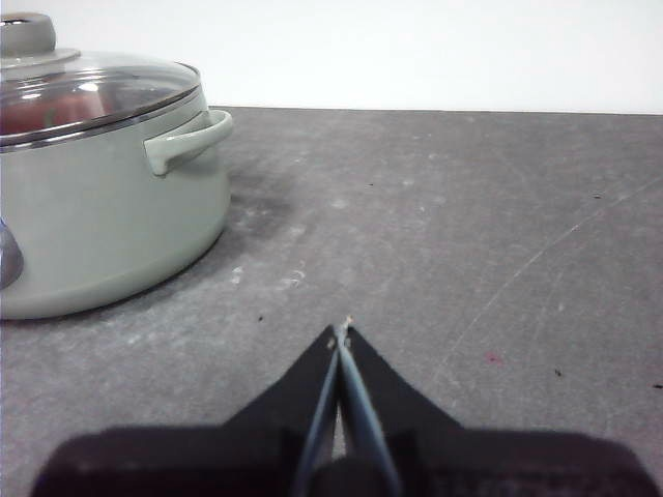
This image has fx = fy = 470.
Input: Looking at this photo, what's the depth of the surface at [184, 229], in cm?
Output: I'd say 35.1 cm.
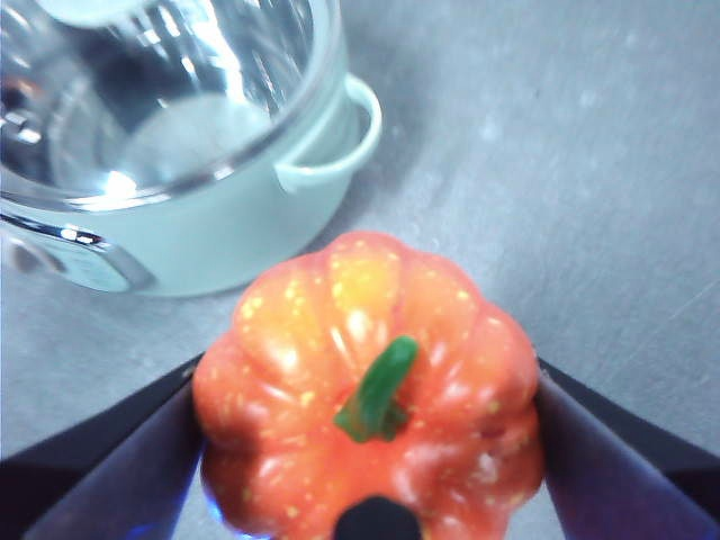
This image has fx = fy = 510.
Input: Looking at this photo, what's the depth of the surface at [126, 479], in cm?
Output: I'd say 9.4 cm.
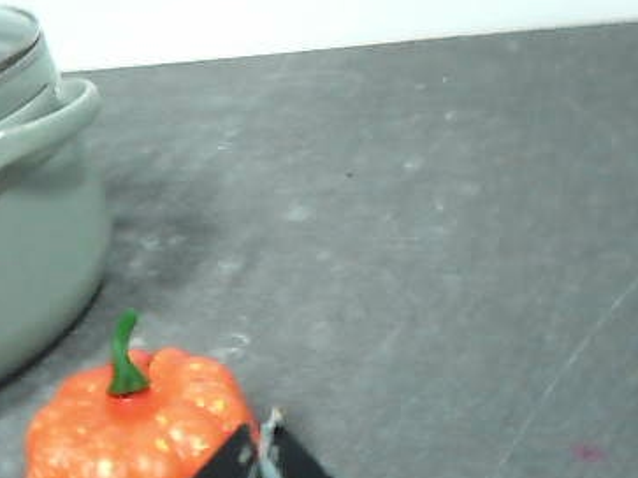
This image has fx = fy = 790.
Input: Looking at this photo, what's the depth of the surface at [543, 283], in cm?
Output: I'd say 38.1 cm.
